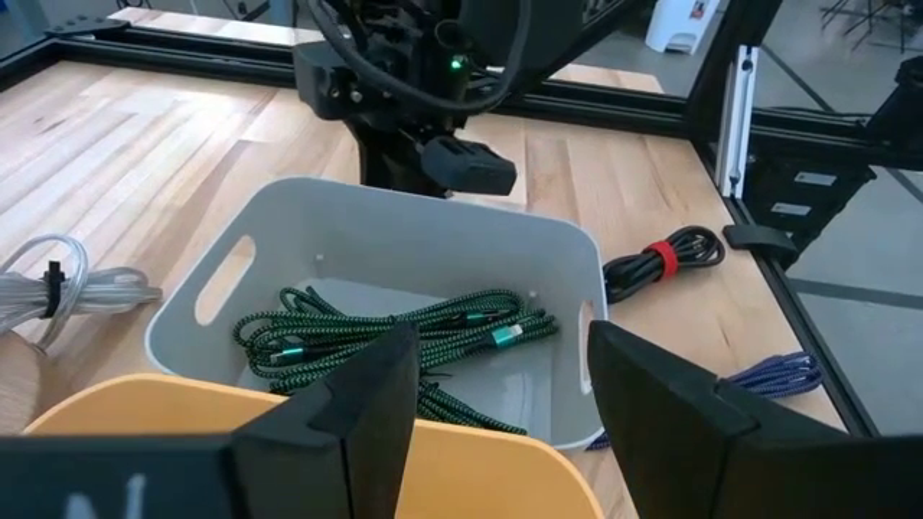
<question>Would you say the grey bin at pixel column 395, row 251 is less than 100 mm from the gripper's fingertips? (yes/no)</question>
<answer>no</answer>
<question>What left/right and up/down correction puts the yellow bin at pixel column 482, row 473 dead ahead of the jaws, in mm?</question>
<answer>Slide 4 mm to the left and 86 mm down.</answer>
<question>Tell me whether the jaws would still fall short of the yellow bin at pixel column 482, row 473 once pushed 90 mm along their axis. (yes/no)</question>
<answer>no</answer>
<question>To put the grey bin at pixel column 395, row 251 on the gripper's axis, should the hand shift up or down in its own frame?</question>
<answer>In the end effector's frame, the vertical direction toward the grey bin at pixel column 395, row 251 is down.</answer>
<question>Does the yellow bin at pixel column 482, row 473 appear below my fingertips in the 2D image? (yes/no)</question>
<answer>Yes.</answer>
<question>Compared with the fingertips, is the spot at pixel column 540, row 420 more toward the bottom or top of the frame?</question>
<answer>The spot at pixel column 540, row 420 is nearer the bottom of the frame than the fingertips.</answer>
